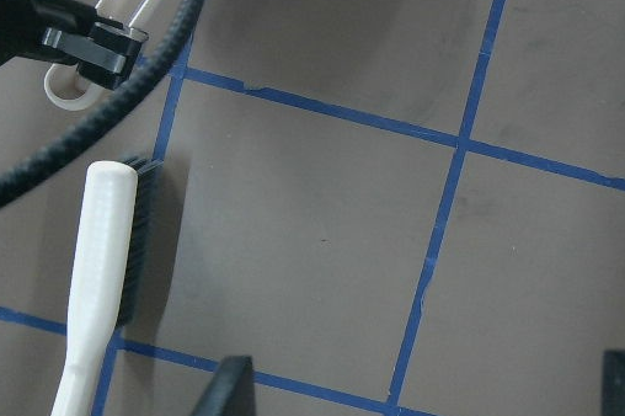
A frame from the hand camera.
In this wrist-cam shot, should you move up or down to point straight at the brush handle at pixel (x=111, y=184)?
Up

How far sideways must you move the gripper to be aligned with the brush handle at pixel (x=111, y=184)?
Left: 21.7cm

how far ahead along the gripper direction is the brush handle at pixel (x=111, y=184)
Around 26.5cm

